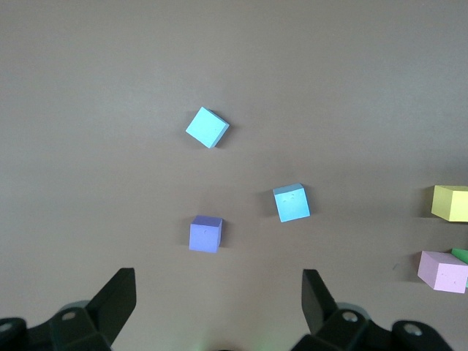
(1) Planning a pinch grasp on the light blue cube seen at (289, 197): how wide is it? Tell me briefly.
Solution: 6.1 cm, roughly.
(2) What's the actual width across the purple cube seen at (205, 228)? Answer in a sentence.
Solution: It measures about 6.4 cm.
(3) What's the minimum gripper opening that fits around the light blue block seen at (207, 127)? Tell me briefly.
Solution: Best guess: 6.4 cm.
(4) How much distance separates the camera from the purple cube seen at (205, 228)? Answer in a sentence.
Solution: The camera is 59.9 cm from the purple cube seen at (205, 228).
